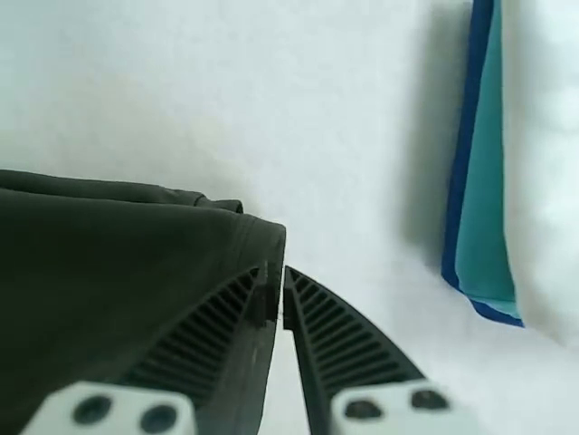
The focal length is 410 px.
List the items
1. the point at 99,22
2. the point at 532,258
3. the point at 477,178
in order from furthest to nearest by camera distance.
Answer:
1. the point at 99,22
2. the point at 477,178
3. the point at 532,258

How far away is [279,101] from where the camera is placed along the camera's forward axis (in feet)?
0.598

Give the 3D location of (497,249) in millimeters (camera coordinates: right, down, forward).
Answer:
(71, 11, 146)

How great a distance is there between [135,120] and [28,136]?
0.049 meters

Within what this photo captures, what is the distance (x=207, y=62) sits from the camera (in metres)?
0.182

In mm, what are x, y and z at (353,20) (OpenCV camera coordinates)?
(24, -87, 180)

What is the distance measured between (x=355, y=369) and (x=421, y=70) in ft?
0.466

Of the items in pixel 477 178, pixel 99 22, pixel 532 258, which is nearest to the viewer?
pixel 532 258

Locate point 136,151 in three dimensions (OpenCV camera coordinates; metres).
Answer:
(-0.073, -0.030, 0.184)

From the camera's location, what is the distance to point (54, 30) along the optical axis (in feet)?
0.595

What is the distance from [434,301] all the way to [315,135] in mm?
93

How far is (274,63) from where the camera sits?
0.181 metres

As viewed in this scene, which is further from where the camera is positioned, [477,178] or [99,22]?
[99,22]

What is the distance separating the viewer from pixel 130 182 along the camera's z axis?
18.4cm

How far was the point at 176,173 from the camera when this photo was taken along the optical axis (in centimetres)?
18.4

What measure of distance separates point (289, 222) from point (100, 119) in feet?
0.314

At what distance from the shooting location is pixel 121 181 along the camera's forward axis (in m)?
0.184

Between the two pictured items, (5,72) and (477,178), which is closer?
(477,178)

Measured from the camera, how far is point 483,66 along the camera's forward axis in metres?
0.161

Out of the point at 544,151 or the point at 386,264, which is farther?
the point at 386,264

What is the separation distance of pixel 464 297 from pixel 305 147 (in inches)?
3.91

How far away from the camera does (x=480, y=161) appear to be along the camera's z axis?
15.5 centimetres
